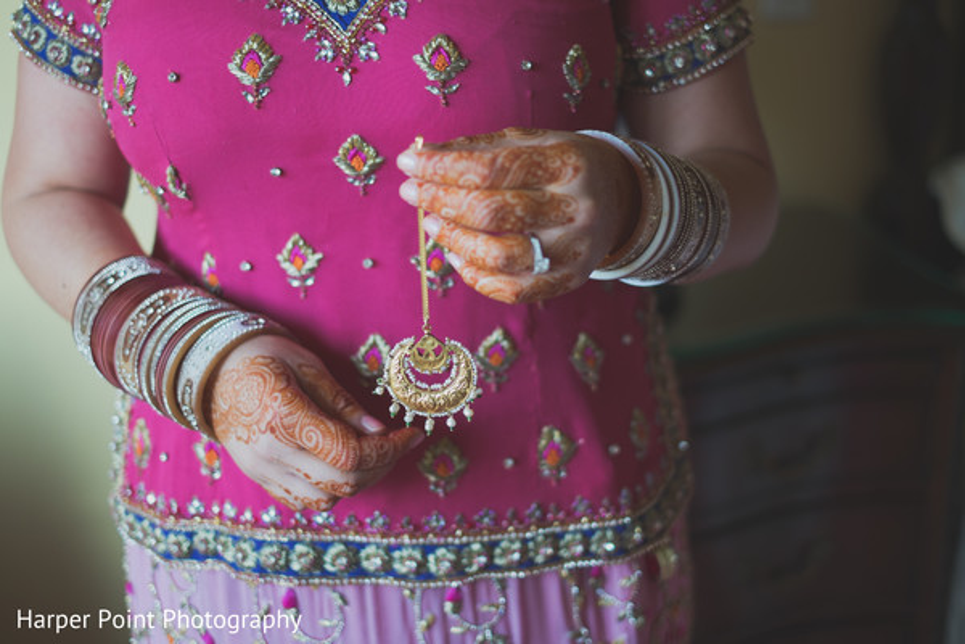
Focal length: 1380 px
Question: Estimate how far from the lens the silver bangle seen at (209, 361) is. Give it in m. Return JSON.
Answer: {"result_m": 0.762}

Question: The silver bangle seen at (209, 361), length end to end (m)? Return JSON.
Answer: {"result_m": 0.065}

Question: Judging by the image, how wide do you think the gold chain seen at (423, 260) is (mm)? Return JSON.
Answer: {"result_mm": 4}

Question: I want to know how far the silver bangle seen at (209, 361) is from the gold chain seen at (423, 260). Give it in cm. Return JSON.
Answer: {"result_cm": 13.1}

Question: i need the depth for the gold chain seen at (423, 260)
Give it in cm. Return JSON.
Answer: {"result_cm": 76.0}

